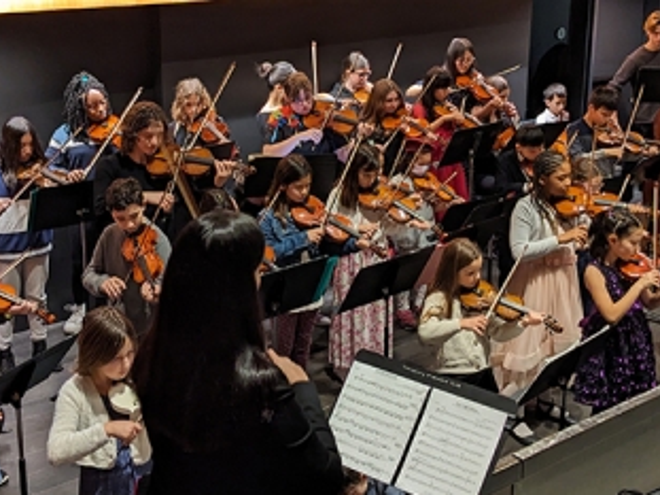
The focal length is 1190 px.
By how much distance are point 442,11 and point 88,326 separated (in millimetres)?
5892

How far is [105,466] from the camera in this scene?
3.75 m

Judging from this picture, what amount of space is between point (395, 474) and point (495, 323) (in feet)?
7.23

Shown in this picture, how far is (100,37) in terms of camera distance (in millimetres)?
6848

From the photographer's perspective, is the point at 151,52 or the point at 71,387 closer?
the point at 71,387

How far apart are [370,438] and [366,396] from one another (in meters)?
0.11

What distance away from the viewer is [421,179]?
6.60 meters

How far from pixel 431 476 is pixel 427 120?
4.88m

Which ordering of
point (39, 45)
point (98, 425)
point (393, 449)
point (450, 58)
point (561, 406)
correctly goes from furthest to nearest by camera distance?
1. point (450, 58)
2. point (39, 45)
3. point (561, 406)
4. point (98, 425)
5. point (393, 449)

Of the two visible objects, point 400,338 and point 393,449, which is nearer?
point 393,449

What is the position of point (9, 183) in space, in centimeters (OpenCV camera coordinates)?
(-155, -31, 575)

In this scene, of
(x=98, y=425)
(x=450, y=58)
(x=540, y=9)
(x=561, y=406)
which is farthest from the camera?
(x=540, y=9)

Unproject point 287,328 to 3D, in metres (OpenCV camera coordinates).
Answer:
(-0.20, 0.38, 5.55)

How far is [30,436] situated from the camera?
5254 millimetres

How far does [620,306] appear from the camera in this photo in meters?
4.93

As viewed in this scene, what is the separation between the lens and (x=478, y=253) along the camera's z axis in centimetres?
486

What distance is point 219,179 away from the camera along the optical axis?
6.06m

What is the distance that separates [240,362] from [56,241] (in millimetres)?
4592

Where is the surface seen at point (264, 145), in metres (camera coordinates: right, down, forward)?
(-0.39, -0.61, 7.09)

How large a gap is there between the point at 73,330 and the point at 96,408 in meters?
2.81

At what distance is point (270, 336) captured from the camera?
582 centimetres

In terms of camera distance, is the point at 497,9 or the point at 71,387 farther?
the point at 497,9

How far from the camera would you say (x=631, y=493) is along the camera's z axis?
3.32 m
